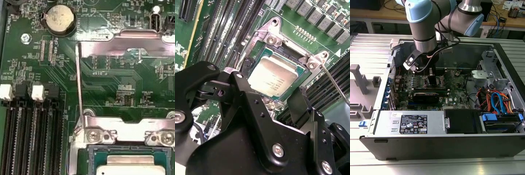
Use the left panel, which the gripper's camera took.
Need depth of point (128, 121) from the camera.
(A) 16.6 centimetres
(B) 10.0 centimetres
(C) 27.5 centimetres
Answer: (A) 16.6 centimetres
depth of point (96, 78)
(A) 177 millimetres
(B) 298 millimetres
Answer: (A) 177 millimetres
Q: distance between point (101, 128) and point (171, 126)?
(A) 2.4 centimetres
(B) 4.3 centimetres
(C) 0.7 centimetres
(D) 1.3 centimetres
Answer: (B) 4.3 centimetres
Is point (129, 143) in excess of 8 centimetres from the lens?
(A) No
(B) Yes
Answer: (B) Yes
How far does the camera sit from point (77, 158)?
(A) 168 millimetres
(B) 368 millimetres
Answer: (A) 168 millimetres
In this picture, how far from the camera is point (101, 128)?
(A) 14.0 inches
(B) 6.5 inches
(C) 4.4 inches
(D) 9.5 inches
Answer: (B) 6.5 inches
